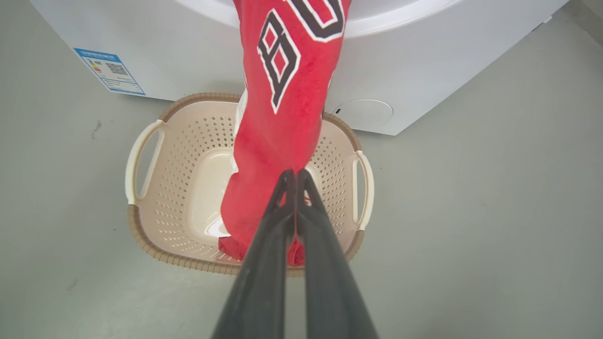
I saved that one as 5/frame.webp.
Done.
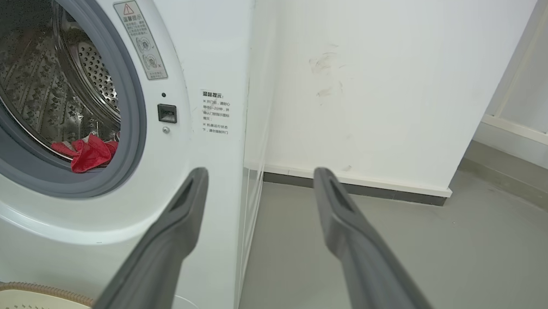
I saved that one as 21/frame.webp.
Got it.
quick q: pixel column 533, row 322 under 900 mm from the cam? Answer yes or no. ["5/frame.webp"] yes
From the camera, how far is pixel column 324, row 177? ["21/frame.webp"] I'd estimate 104 mm.
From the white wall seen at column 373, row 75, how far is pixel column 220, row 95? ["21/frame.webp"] Around 678 mm.
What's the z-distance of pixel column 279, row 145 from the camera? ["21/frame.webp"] 985 mm from the camera.
